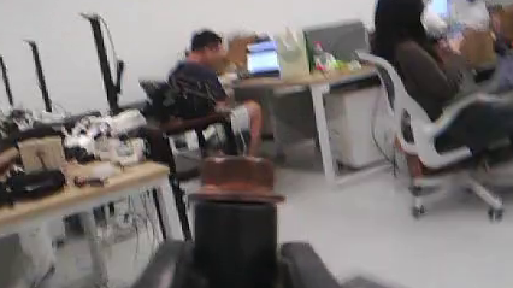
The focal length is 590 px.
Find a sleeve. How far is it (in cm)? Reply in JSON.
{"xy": [418, 65], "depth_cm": 279.2}
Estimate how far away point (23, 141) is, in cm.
201.3
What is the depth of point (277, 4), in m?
4.317
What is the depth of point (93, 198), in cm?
172.6
